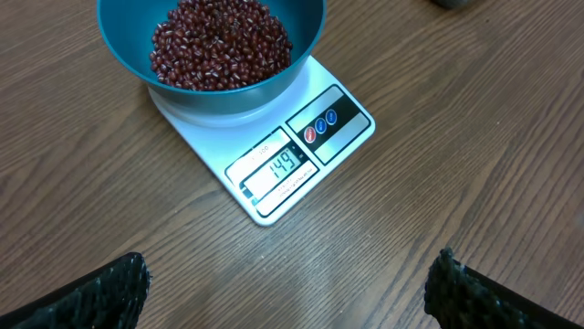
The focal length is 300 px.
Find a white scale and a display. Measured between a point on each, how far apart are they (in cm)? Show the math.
White scale: pixel (272, 147), depth: about 27.1 cm
Display: pixel (283, 164), depth: about 26.9 cm
Offset across the image: about 1.8 cm
Depth offset = 27.1 - 26.9 = 0.2 cm
Distance = sqrt(offset across the image^2 + depth offset^2) = sqrt(1.8^2 + 0.2^2) = 1.8 cm
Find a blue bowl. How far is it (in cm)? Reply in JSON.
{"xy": [129, 17], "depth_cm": 24.0}
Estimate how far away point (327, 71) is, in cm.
30.0
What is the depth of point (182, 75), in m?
0.251
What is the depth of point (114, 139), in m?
0.285
